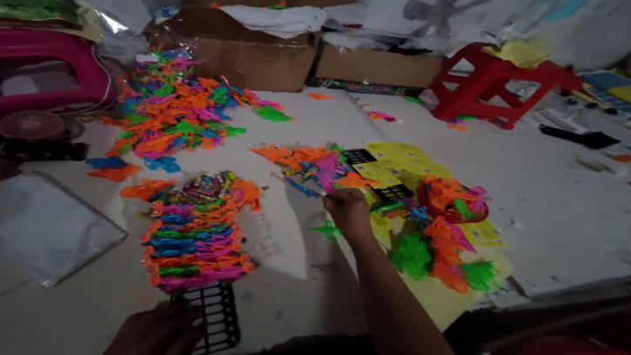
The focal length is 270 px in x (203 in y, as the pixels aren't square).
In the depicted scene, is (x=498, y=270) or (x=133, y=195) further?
(x=498, y=270)

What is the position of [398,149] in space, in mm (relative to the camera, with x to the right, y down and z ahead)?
(234, -110, 821)

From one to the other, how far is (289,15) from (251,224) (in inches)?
26.22

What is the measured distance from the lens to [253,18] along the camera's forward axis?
1.926 ft

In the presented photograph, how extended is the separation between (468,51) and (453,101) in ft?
0.74

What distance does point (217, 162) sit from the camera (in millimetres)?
616

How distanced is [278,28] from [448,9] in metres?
0.90

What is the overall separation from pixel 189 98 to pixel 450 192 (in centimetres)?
66.3

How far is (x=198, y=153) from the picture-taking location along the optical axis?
24.44 inches

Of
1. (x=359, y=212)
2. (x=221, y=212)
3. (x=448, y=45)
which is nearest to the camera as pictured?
(x=221, y=212)

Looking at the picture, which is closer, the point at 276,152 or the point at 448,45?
the point at 276,152

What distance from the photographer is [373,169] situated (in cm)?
70.1

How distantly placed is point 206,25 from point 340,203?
0.65m

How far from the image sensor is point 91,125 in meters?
0.60

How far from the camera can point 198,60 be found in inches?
26.24

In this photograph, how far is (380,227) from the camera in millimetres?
591

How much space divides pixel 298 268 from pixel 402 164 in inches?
17.52

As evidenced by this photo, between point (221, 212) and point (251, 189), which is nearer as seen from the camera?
point (221, 212)

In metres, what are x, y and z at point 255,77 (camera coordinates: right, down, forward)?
(-0.195, -0.434, 0.835)

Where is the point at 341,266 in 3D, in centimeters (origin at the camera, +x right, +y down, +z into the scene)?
(4.1, 19.7, 51.7)

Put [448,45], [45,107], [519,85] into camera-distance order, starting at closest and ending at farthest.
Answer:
[45,107]
[448,45]
[519,85]

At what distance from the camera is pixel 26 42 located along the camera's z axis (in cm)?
43.6

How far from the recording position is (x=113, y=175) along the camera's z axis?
51.5 cm
